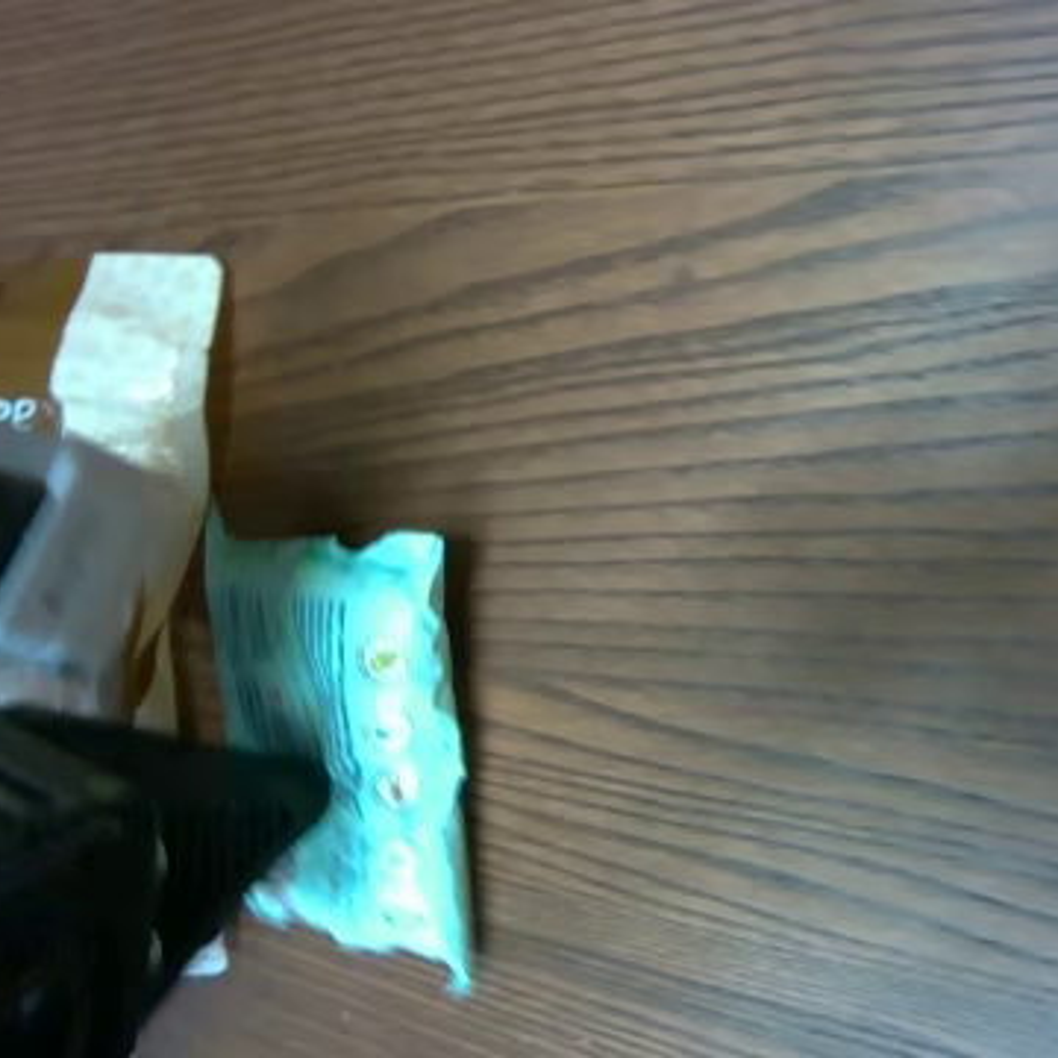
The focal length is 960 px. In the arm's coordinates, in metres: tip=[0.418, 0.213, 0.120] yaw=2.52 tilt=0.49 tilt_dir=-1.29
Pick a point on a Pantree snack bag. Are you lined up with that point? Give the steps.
Pantree snack bag: at (54, 348)
Spot straight below the gripper: (876, 615)
Error right in the picture ≈ -0.231 m
Error up in the picture ≈ 0.061 m
Picture right, in the arm's axes = (cos(yaw), sin(yaw)) = (cos(2.52), sin(2.52)) = (-0.813, 0.582)
Picture up, in the arm's axes = (-sin(yaw), cos(yaw)) = (-0.582, -0.813)
Move = error right × picture right + error up × picture up = -0.231 × (-0.813, 0.582) + 0.061 × (-0.582, -0.813) = (0.152, -0.184) m
Target = tip + move = (0.418, 0.213) + (0.152, -0.184) = (0.570, 0.029) m
Distance to move = √(0.152² + (-0.184)²) = 0.239 m
Lined up (within 0.02 m)? 0.239 ≥ 0.02, so no
